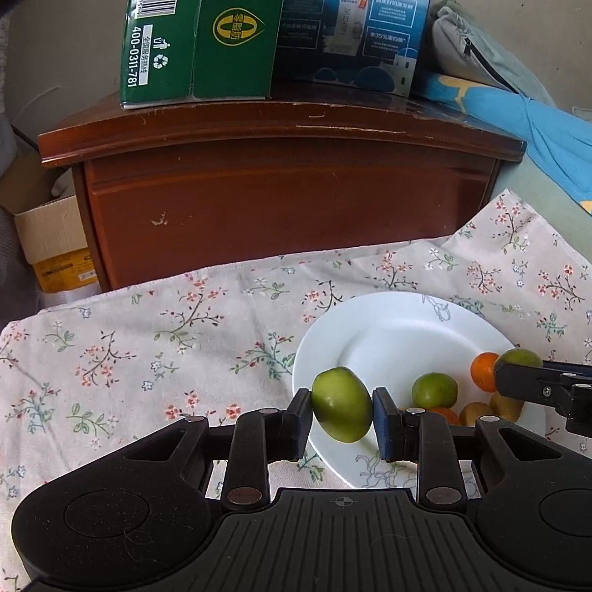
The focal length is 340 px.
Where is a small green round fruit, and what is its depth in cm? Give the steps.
Location: (341, 405)
Edge pixels: (327, 370), (357, 441)
Size in pixels = sqrt((357 - 327)^2 + (441 - 370)^2) = 77 px
True size ≈ 3.4 cm
Distance from the camera = focal length * true size / size in pixels = 340 * 3.4 / 77 = 15.0 cm
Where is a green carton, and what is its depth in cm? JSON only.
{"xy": [193, 49], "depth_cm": 16.2}
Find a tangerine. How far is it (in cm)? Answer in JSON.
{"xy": [483, 371], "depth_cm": 24.8}
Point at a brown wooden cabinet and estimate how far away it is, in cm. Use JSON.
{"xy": [276, 191], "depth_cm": 28.2}
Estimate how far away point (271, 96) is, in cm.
22.9
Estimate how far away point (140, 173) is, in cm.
21.5
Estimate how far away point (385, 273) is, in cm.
35.9
